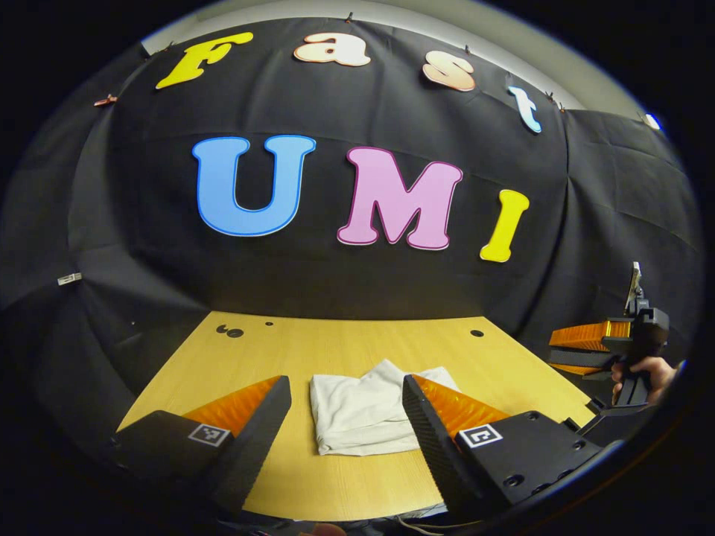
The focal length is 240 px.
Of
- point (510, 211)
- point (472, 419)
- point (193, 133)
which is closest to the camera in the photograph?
point (472, 419)

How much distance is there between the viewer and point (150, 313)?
0.502 m

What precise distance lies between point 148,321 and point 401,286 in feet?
2.577

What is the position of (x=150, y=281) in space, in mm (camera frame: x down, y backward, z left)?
(41, -494, 592)

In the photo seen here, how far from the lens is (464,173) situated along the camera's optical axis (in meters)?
0.535

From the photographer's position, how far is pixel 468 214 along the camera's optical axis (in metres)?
0.592

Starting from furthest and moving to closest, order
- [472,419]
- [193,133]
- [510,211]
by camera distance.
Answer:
[510,211] > [193,133] > [472,419]

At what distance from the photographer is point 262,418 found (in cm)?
7.5

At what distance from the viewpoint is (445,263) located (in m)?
0.652

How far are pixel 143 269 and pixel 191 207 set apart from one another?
0.867ft

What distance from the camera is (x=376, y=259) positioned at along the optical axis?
0.625 m

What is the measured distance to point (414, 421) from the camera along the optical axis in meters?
0.094

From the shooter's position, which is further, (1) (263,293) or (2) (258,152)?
(1) (263,293)

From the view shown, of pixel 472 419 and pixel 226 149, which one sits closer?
pixel 472 419

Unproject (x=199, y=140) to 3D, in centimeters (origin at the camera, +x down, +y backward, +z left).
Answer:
(-34.7, -39.2, 36.8)

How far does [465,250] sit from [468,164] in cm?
27.7

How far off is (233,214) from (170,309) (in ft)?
1.319

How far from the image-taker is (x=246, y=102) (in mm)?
373

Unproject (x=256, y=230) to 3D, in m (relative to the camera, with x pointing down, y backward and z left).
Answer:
(-0.103, -0.525, 0.239)

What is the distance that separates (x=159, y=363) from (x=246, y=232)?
586 millimetres

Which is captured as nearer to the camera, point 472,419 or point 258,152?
point 472,419

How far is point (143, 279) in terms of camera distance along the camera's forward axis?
0.476 metres

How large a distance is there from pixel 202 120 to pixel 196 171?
0.154 m
